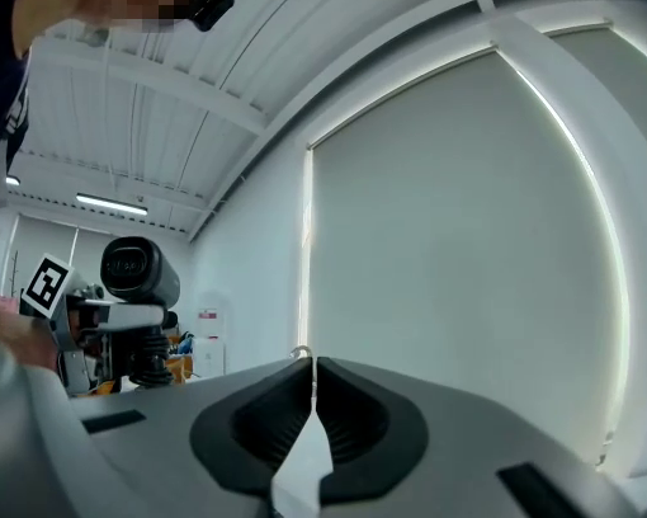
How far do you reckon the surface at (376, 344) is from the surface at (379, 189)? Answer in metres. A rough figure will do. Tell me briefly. They're about 0.87 m apart.
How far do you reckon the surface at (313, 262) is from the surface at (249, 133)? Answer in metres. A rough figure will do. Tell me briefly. They're about 1.64 m apart.
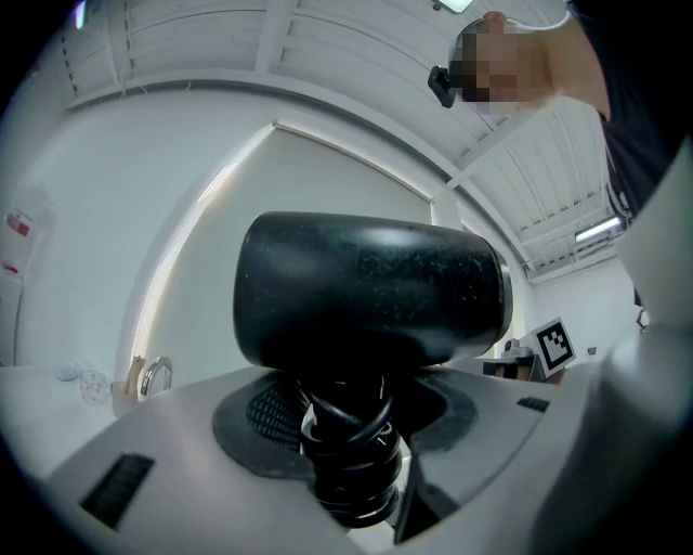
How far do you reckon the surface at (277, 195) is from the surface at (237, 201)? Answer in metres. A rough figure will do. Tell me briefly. They're about 0.23 m apart.
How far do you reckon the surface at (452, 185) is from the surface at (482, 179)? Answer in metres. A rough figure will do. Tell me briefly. They're about 0.51 m apart.
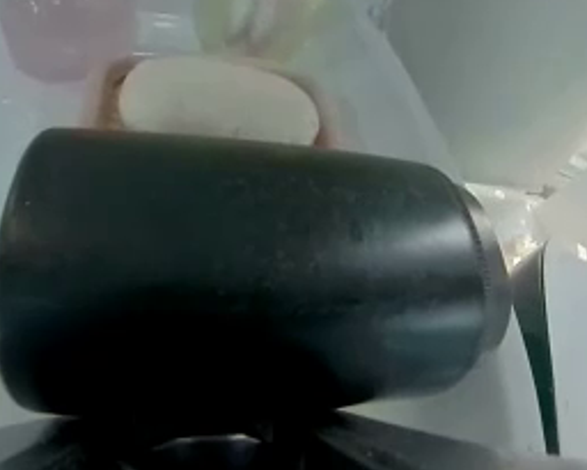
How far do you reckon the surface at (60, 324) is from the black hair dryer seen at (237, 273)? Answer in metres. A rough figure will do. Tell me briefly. They're about 0.04 m apart.
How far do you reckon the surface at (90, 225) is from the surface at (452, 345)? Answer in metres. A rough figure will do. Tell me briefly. They're about 0.10 m apart.
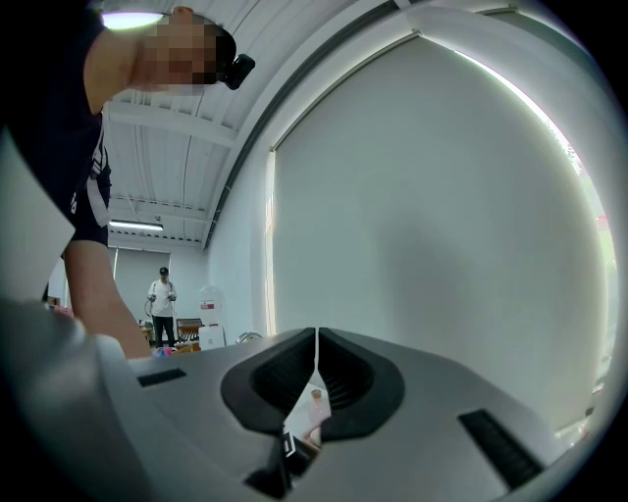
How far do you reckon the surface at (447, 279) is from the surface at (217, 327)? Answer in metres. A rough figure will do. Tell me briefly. They're about 2.19 m apart.
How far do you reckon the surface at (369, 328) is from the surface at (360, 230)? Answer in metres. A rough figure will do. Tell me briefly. They're about 0.39 m apart.
